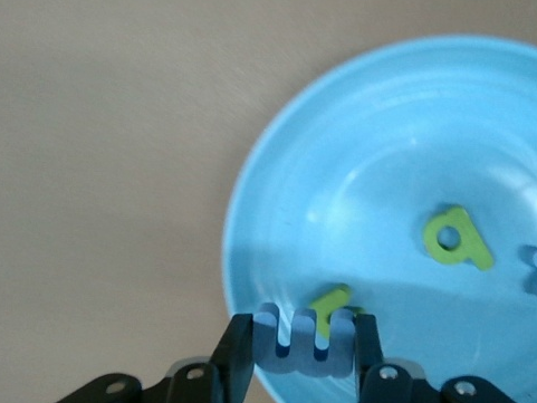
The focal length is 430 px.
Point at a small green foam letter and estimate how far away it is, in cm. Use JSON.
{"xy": [471, 247], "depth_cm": 19.7}
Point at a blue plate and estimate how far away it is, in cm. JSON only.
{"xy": [494, 127], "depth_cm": 19.2}
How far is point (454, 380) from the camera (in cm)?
11.4
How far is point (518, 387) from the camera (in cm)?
20.6
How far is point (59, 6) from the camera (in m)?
0.219
